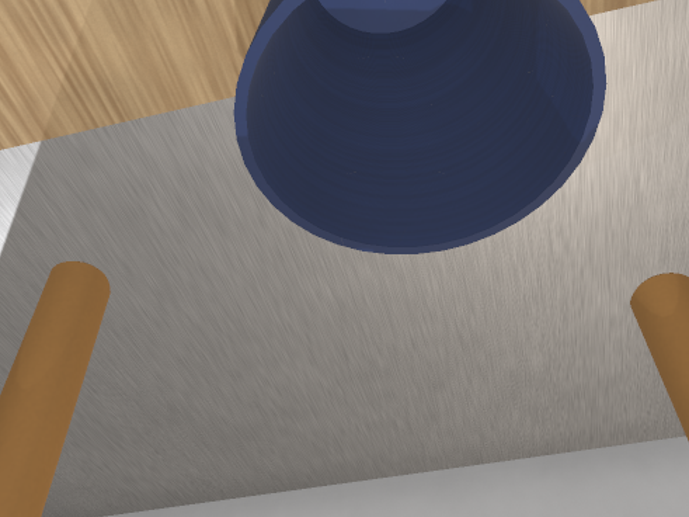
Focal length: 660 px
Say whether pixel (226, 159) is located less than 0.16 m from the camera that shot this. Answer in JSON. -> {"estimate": false}
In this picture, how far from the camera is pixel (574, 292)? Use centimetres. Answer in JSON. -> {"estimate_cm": 38.1}
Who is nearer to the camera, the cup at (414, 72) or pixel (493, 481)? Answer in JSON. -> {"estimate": "cup at (414, 72)"}
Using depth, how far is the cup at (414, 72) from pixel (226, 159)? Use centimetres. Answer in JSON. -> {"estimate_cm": 10.6}
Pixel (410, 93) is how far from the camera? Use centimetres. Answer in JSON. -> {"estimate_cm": 23.6}
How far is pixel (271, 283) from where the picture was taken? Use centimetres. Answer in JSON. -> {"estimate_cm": 36.8}
